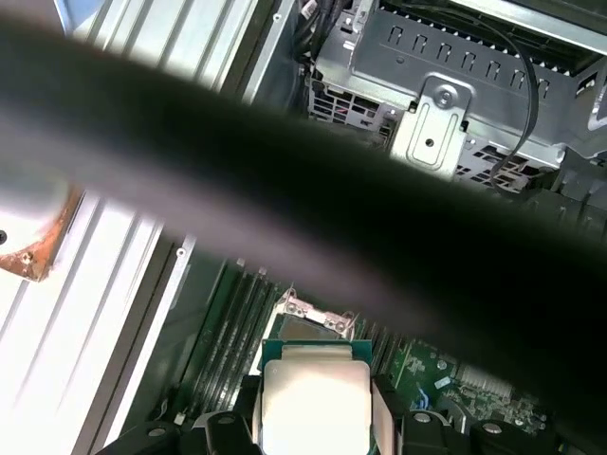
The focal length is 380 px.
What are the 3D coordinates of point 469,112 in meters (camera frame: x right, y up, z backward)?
(0.120, 0.087, -0.270)

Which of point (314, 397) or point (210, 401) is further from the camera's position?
point (210, 401)

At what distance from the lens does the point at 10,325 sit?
35.9 cm

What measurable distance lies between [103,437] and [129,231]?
22.4cm

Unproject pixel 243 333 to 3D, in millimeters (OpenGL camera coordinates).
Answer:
(-54, -90, -333)

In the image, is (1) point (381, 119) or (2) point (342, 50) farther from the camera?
(1) point (381, 119)

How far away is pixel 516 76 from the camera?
0.271 metres

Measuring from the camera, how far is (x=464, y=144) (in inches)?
10.55

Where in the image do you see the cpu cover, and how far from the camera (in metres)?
[321, 318], 0.330 metres

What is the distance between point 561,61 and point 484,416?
29.6 cm

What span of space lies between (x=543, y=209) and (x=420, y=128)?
0.351 ft

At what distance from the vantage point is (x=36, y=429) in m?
0.352

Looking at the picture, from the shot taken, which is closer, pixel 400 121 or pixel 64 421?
pixel 400 121

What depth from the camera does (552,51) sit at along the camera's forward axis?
27.1cm

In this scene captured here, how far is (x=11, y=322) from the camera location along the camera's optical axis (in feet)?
1.179

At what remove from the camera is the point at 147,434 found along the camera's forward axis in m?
0.098

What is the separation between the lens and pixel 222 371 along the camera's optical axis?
1.087 ft

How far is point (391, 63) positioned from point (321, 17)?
0.061m
